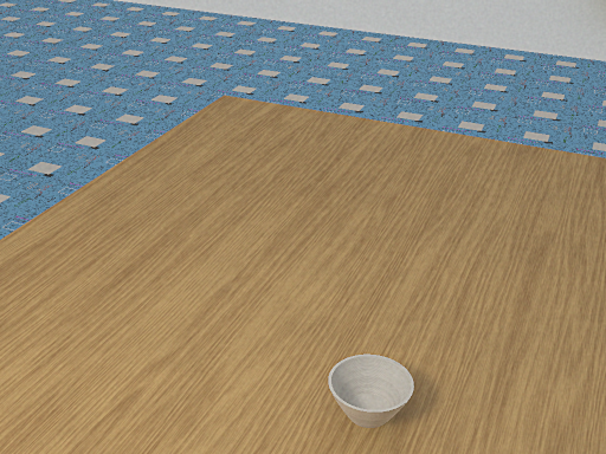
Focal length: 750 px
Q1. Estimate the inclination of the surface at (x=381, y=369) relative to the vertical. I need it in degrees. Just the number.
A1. 25

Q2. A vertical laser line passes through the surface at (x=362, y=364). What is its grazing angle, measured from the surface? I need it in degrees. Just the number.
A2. 23

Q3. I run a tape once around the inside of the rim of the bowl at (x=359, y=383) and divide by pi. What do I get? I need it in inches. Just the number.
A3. 2.9

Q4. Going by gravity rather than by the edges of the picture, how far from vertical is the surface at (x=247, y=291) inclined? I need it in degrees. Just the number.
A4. 90

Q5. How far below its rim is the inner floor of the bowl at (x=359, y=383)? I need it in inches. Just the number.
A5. 1.3

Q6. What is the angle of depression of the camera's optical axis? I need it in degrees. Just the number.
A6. 30

